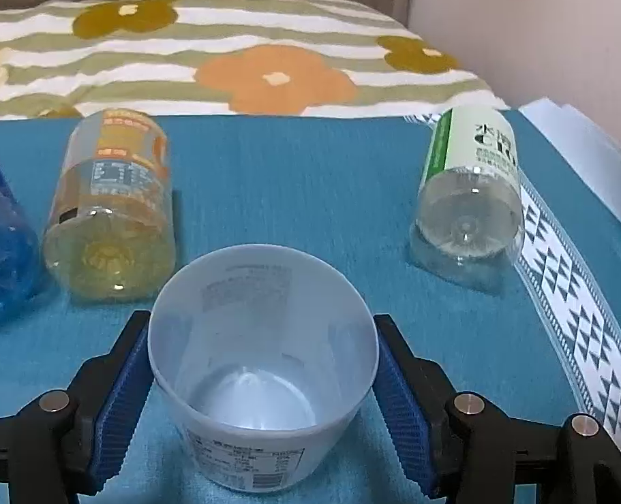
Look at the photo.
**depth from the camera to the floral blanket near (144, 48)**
72.7 centimeters.

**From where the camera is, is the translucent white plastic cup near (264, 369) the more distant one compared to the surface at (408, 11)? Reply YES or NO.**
NO.

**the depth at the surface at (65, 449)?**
6.2 centimeters.

